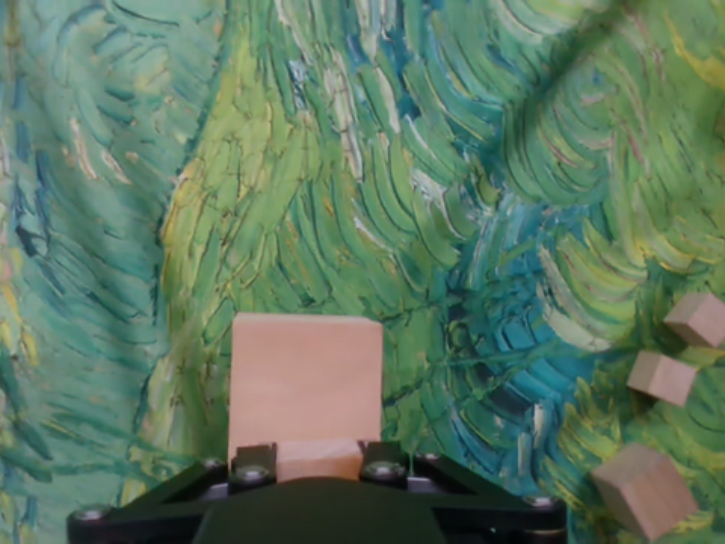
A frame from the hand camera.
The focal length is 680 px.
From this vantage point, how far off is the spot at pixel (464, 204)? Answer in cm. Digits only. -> 34.1
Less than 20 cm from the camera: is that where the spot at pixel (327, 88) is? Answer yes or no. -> No.
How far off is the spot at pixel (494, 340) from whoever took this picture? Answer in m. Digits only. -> 0.346
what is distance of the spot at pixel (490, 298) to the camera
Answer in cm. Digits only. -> 34.6
